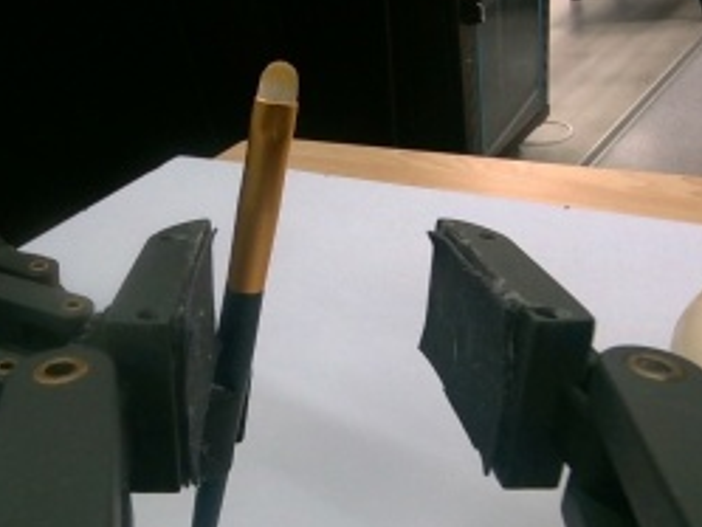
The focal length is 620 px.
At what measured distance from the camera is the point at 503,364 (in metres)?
0.082

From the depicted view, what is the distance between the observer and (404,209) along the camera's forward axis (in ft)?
1.495

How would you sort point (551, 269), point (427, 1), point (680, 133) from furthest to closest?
point (680, 133) > point (427, 1) > point (551, 269)

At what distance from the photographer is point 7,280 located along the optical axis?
145 mm

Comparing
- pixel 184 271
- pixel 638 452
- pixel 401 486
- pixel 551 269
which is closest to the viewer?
pixel 638 452

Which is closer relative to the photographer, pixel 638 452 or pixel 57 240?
pixel 638 452

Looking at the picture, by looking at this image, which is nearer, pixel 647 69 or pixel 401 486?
pixel 401 486

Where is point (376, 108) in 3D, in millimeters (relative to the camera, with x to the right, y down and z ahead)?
(57, -375, 1519)

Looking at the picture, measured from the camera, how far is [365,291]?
37.7cm

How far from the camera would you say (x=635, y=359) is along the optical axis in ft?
0.254

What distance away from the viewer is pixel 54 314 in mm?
138

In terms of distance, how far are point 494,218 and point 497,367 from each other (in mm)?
349

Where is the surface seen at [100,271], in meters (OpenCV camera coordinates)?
(-0.192, 0.006, 0.451)

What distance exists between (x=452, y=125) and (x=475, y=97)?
119mm

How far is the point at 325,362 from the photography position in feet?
1.075

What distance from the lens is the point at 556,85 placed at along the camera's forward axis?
254.3 cm

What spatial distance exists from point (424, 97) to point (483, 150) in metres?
0.315

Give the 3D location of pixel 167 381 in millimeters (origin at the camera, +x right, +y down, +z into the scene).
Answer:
(-22, 14, 73)

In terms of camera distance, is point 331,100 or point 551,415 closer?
point 551,415

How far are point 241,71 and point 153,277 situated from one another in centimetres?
154.3

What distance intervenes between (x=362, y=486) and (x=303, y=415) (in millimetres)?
53

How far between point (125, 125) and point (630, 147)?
149.2 centimetres

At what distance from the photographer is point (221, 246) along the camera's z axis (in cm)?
45.5
